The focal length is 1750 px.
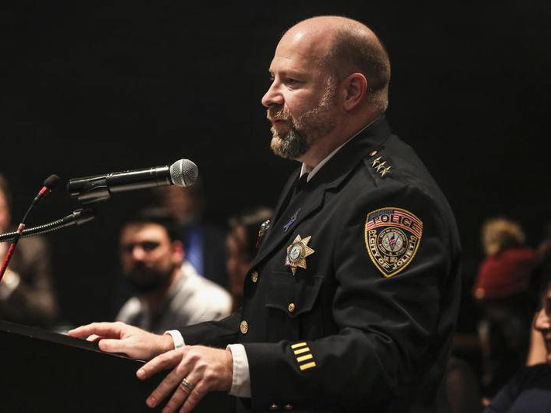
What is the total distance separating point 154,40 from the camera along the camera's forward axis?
10.6m

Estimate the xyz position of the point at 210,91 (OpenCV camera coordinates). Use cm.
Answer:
(-39, -70, 1065)

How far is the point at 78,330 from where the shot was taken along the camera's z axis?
329 cm

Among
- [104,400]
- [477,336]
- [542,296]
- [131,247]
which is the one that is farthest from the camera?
[477,336]

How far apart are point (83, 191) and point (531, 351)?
2.91m

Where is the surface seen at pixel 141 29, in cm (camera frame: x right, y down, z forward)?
(-81, -107, 1060)

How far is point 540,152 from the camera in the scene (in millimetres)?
9928

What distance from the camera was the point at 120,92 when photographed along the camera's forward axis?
11.0 m

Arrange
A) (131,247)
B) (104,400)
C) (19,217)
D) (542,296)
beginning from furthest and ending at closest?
(19,217), (131,247), (542,296), (104,400)

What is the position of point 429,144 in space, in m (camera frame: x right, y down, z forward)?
(0.89, -0.36, 10.14)

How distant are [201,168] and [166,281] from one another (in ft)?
12.3

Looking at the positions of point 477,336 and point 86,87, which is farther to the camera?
point 86,87

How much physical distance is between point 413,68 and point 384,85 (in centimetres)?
630

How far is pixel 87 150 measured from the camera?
11.0 meters

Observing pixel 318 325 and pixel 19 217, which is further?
pixel 19 217

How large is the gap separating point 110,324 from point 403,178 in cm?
62

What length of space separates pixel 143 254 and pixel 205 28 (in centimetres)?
336

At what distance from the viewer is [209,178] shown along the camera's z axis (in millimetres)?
11053

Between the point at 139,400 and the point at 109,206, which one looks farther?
the point at 109,206

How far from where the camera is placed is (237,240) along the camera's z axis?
7.29 metres

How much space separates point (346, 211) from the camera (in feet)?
10.7

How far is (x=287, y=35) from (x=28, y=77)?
7457 millimetres

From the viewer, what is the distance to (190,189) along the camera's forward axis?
372 inches
